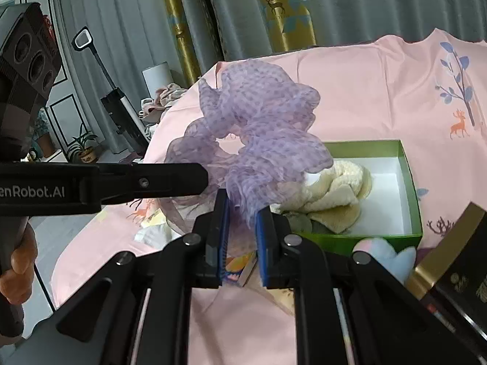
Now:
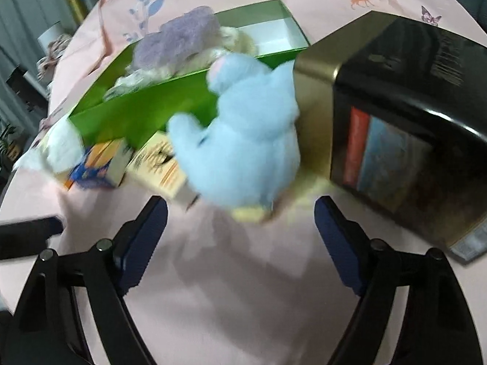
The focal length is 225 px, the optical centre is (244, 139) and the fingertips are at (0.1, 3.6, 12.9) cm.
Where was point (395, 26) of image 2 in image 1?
[474, 238]
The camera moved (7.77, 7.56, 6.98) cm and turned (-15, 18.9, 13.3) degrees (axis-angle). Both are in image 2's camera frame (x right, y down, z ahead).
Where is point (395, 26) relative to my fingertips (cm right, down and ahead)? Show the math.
In image 1: (474, 238)
Lens distortion: too large to triangulate
Depth ≈ 11.1 cm
Right of the camera ≈ 10.2 cm
Down from the camera ≈ -7.6 cm
From the fingertips = (right, down, depth) − fingertips = (10.2, -7.6, 11.1) − (0.1, 3.6, 12.9) = (10.1, -11.2, -1.8) cm
If I closed now, would that point be between the fingertips? no
